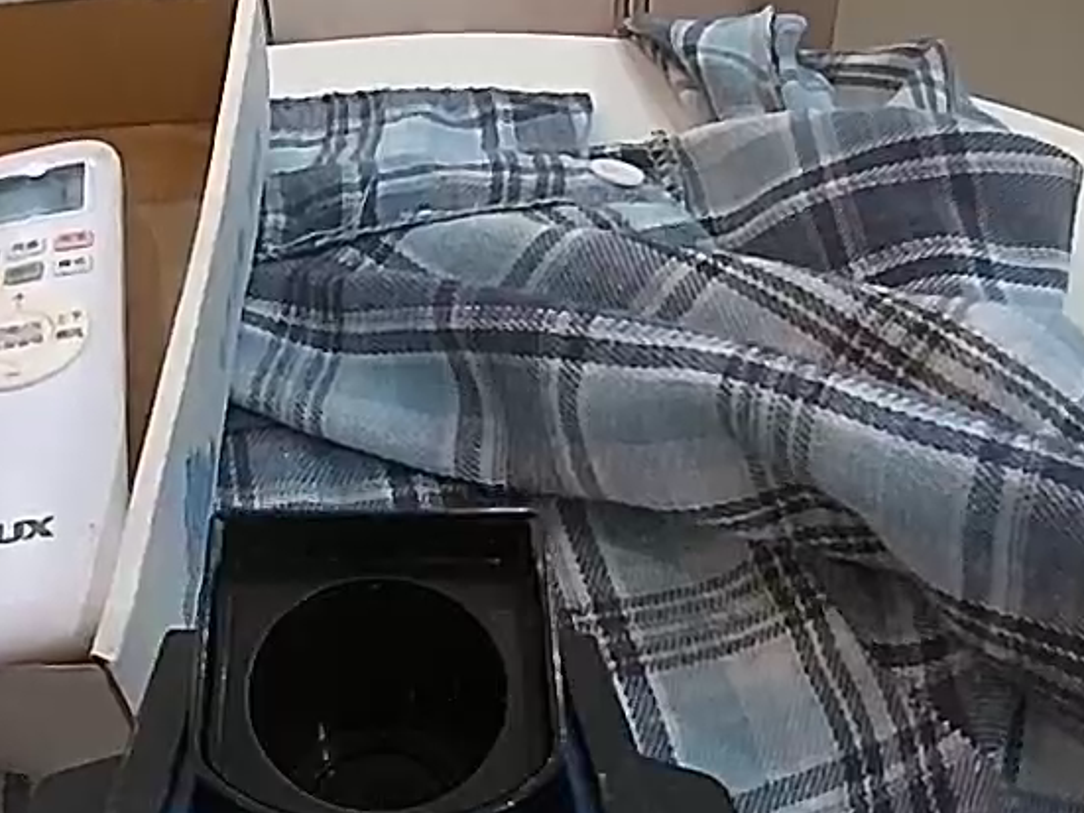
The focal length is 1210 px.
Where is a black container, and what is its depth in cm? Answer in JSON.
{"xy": [374, 733], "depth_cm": 12.0}
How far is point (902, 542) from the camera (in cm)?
17.1
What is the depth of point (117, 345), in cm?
22.8
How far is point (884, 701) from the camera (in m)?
0.18
